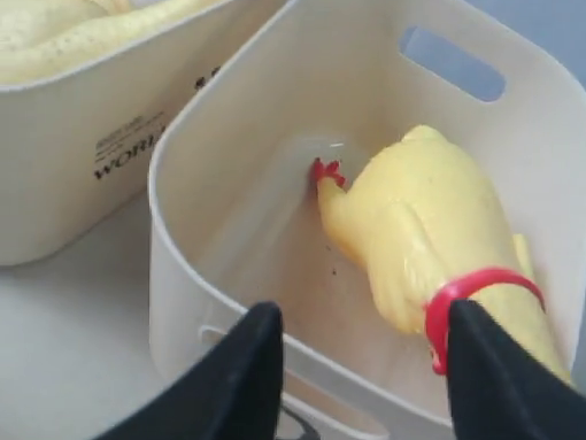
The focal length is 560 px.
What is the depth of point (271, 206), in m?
0.38
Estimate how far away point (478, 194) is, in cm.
25.6
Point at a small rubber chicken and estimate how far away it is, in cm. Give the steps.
Pixel: (419, 221)
Edge pixels: (378, 308), (511, 232)
Span in pixels = √((511 − 378)² + (308 − 232)²) = 153 px
True span ≈ 6.6 cm
Distance = focal length × true span / span in pixels = 560 × 6.6 / 153 = 24.2 cm
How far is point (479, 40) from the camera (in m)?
0.36
